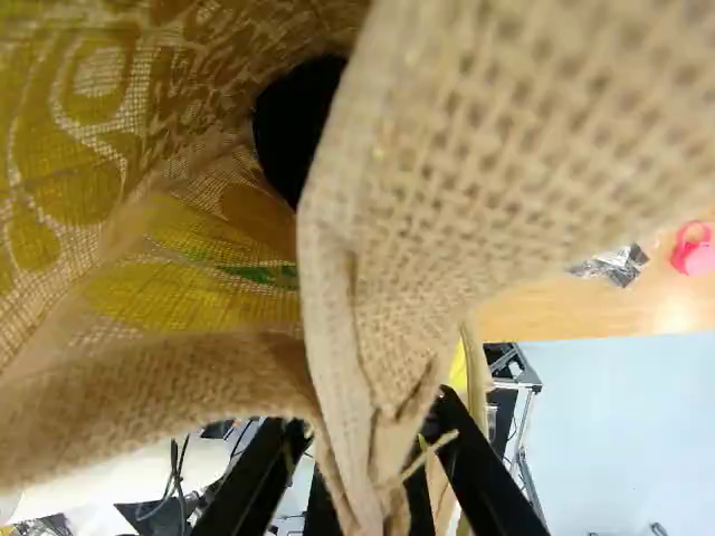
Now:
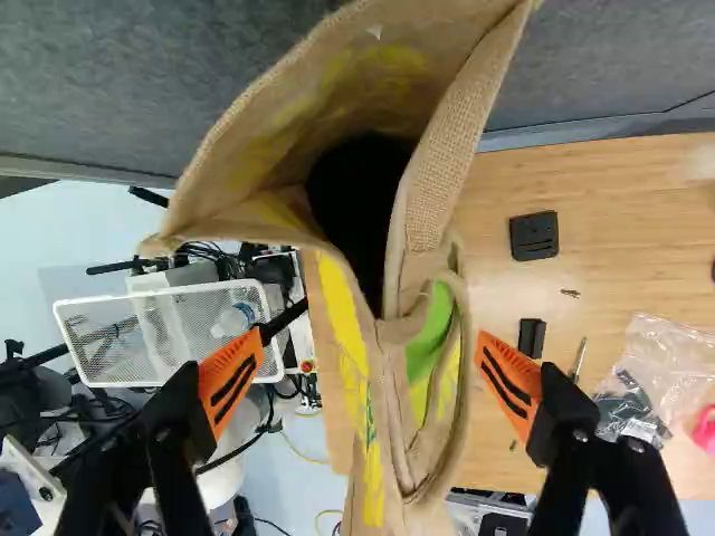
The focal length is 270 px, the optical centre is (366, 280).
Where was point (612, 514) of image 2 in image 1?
on the gripper
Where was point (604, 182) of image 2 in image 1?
out of view
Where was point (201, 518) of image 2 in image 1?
on the gripper
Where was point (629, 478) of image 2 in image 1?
on the gripper
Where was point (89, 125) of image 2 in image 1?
out of view
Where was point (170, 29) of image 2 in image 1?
out of view
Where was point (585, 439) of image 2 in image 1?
on the gripper
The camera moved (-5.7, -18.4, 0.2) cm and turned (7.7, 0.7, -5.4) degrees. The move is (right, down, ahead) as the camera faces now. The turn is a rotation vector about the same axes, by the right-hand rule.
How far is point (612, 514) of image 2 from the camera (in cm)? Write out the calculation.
In image 1: it moves with the camera, so can't triangulate
Depth ≈ 9.5 cm
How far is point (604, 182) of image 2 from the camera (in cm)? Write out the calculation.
In image 1: out of view, so can't triangulate
Depth ≈ 35.5 cm
